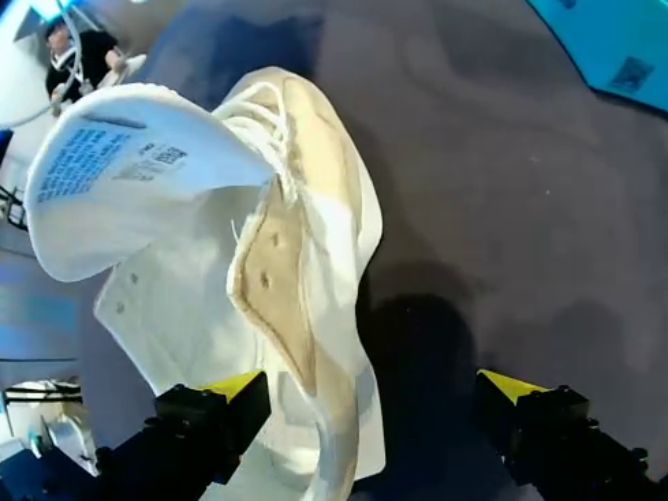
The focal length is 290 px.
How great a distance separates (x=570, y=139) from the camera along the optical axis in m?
0.159

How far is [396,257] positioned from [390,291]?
0.072 feet

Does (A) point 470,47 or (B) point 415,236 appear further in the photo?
(A) point 470,47

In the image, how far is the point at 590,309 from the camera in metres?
0.132

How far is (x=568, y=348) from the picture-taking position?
132 mm

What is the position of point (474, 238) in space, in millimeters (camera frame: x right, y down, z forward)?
(88, -9, 166)

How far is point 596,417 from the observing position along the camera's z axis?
4.36 inches

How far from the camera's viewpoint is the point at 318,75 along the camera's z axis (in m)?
0.231

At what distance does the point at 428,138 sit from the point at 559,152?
0.346 ft

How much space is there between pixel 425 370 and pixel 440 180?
0.124 m

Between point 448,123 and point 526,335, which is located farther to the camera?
point 448,123

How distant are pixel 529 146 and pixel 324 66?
193 mm

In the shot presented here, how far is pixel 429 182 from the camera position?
0.181m

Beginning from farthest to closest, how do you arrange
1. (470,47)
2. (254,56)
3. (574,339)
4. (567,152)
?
(254,56) → (470,47) → (567,152) → (574,339)

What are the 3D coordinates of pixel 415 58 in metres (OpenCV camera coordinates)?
(0.067, -0.176, 0.210)

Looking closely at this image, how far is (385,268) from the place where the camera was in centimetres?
17.7

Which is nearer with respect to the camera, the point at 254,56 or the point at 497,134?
the point at 497,134

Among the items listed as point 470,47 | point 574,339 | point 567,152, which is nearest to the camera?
point 574,339

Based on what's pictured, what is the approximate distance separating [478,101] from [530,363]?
19.8cm

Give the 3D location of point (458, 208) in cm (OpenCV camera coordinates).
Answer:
(8.0, -2.9, 17.3)

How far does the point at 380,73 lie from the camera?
0.215m

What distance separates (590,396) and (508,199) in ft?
0.504

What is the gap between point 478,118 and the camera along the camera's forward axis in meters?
0.183
